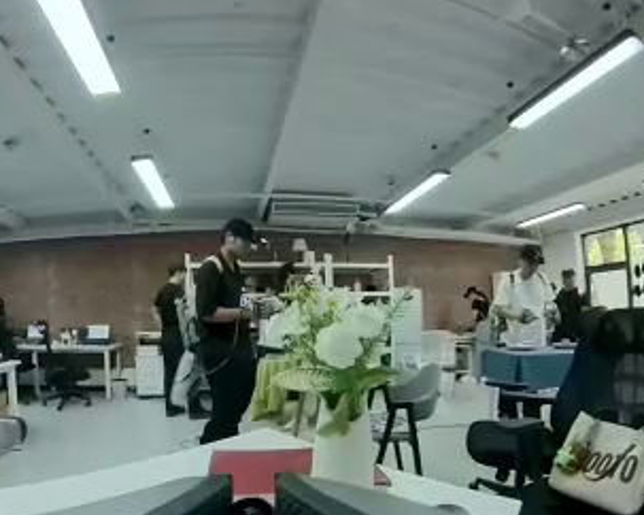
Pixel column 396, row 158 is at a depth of 383.5 centimeters.
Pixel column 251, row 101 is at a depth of 264.9 centimeters.
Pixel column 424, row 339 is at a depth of 427.7 centimeters.
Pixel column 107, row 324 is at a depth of 384.5 centimeters.
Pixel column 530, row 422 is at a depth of 98.7 centimeters.
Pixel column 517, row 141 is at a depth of 331.2 centimeters.
